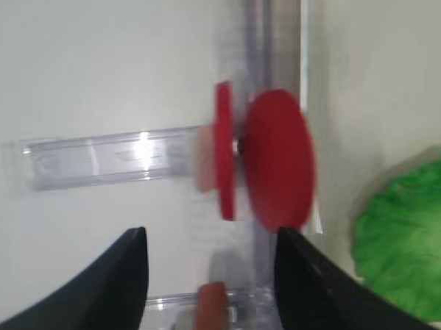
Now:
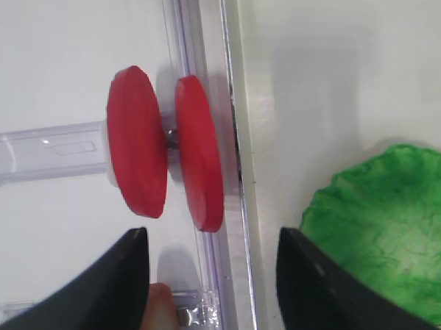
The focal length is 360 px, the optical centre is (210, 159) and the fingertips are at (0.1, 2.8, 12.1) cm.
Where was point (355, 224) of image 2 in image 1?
[406, 225]
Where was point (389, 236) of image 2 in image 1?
[434, 235]
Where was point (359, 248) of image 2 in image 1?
[405, 246]
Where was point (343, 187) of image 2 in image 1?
[399, 191]
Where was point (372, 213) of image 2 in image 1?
[421, 215]
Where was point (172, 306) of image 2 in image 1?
[224, 302]
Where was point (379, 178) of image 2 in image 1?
[430, 183]
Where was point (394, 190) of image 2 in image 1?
[440, 194]
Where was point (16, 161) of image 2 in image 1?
[99, 164]
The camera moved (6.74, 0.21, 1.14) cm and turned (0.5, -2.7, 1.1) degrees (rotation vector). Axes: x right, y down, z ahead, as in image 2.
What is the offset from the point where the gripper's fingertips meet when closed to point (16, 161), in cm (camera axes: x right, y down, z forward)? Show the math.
Match in image 1: (99, 164)
Lens distortion: small
With the camera's turn undone = (99, 164) rotated by (-0.5, 2.7, -1.1) degrees = (117, 169)
Disparity in x = 117 - 16 = 101 px
Pixels from centre = 117 - 210 = -93 px
Depth = (focal length · move right - pixels from centre · move ahead) / disparity = (360 · 6.74 - (-93) · 1.14) / 101 = (2426.4 - (-106.02)) / 101 = 2532.42 / 101 = 25.1 cm
Right of the camera = (x - centre x) · depth / focal length = (16 - 210) · 25.1 / 360 = -13.5 cm
Down from the camera = (y - centre y) · depth / focal length = (161 - 159) · 25.1 / 360 = 0.1 cm
Offset = (right, down, depth) - fingertips = (-13.5, 0.1, 25.1) - (0.1, 2.8, 12.1) = (-13.6, -2.7, 13.0) cm
Between the fingers? no
